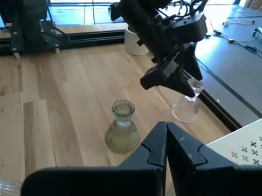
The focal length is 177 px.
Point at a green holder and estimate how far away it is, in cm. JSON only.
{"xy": [121, 128], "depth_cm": 31.8}
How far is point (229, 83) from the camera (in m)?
2.112
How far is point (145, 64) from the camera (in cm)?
56.9
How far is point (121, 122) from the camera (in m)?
0.307
